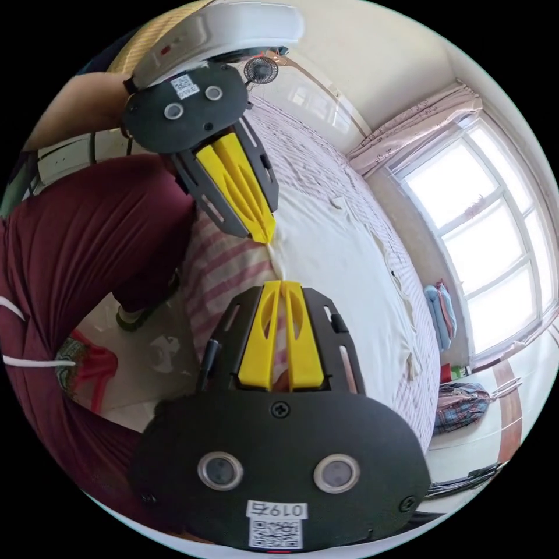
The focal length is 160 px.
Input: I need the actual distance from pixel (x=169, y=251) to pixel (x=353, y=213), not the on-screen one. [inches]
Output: 29.3 inches.
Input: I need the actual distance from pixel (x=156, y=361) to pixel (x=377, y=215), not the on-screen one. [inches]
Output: 70.8 inches.
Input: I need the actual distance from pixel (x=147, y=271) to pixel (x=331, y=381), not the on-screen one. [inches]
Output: 13.1 inches.
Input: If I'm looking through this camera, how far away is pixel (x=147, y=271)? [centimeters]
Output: 24.2 centimeters.
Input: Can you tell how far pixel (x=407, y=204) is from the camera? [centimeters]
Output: 165.8 centimeters.
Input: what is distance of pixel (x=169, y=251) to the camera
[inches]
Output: 10.3 inches.
